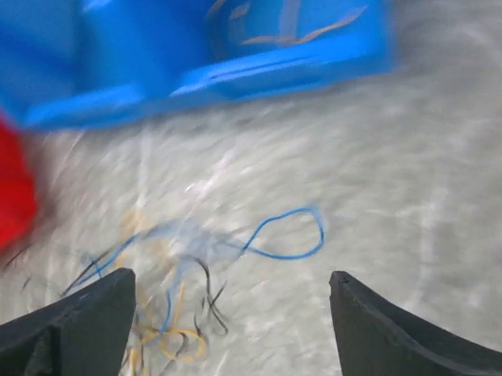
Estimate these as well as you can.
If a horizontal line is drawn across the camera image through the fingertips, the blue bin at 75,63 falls above it.
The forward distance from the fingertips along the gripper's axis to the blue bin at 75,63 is 28.7 centimetres.
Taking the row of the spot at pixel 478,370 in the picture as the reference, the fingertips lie above it.
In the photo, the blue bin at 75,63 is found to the left of the gripper.
